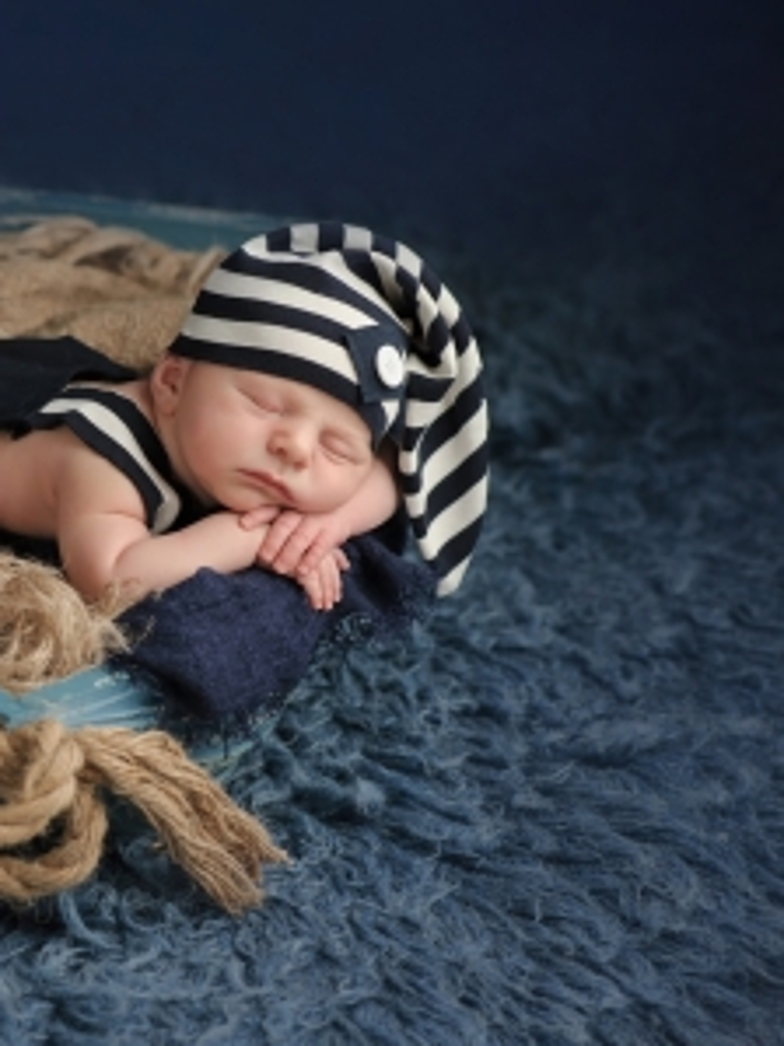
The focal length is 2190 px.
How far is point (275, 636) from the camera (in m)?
1.252
